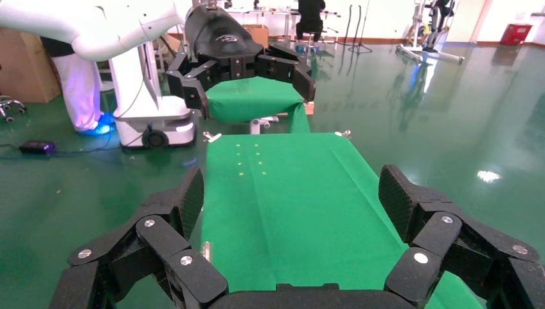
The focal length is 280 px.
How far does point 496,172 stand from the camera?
1.860 meters

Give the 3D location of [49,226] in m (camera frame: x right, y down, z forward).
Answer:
(-1.074, 0.330, 1.323)

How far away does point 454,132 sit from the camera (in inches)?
90.45

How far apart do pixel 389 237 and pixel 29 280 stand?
134.1cm

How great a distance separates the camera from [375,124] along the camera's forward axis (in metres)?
2.415

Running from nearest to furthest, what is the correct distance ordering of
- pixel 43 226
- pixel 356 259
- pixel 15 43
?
pixel 356 259 < pixel 43 226 < pixel 15 43

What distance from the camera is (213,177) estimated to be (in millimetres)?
880

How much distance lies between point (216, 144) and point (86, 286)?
99.2 centimetres

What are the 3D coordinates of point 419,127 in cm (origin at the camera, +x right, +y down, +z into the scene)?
(123.0, -25.3, 236.8)

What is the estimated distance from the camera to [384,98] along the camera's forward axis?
9.496ft

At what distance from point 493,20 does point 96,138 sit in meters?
6.018

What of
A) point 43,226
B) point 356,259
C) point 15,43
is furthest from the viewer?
point 15,43

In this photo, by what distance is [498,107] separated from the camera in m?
2.688

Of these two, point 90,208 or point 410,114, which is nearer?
point 90,208

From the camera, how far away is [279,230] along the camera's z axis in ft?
2.291

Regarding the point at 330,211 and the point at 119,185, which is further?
the point at 119,185

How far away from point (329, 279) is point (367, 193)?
1.032ft

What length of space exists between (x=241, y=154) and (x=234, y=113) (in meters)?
0.464

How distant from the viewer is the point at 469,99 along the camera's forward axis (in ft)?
9.402

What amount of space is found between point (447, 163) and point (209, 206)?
1.824m

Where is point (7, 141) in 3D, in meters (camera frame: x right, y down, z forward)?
(-1.916, -0.117, 1.994)

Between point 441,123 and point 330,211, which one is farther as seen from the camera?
point 441,123

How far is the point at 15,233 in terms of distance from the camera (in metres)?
1.286
